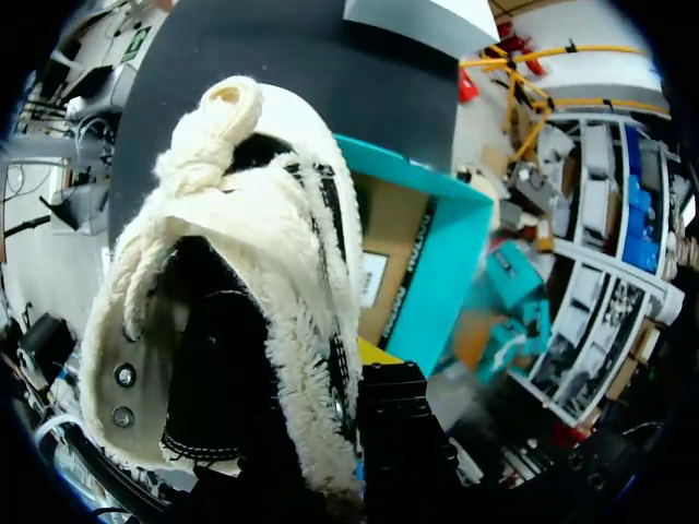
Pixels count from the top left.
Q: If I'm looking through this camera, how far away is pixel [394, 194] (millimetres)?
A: about 404 millimetres
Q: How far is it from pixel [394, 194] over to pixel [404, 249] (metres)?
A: about 0.108 metres
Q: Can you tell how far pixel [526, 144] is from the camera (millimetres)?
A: about 1273 millimetres
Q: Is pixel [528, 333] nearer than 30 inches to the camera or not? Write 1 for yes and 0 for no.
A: 0
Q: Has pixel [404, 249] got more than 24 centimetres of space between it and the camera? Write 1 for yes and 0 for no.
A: 1
